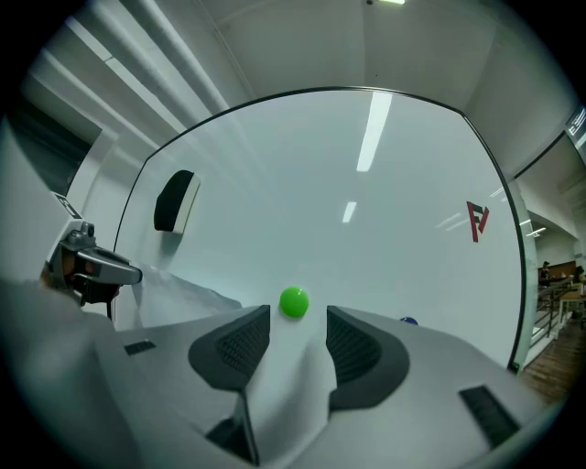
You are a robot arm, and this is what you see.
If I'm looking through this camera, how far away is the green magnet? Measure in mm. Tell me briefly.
129 millimetres.

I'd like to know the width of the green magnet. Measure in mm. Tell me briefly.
Maybe 29 millimetres.

